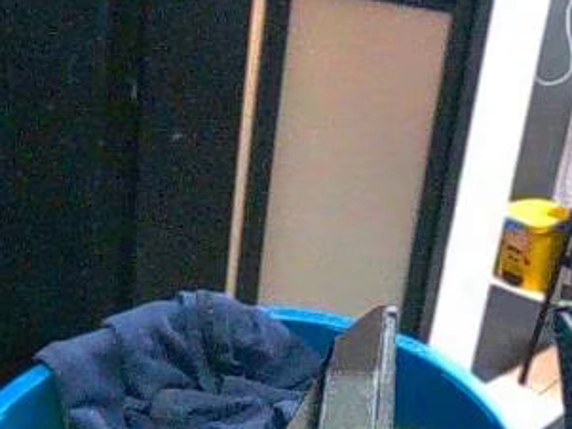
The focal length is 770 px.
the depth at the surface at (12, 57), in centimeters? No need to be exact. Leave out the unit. 45
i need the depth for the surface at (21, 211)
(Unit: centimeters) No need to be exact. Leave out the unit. 48
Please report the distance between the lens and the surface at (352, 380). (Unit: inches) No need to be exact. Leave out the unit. 3
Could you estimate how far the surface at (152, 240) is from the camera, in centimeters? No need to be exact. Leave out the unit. 55
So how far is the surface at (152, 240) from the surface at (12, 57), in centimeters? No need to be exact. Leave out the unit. 16
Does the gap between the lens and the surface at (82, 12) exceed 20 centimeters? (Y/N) Y.
